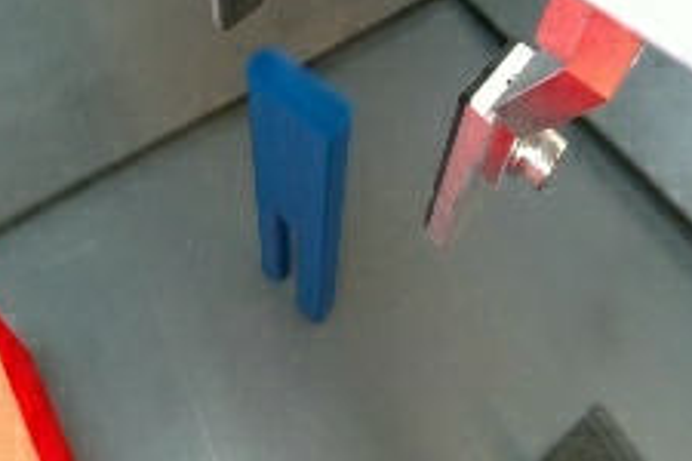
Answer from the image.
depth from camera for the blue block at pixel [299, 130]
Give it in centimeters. 16cm.
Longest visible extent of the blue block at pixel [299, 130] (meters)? 0.10m.
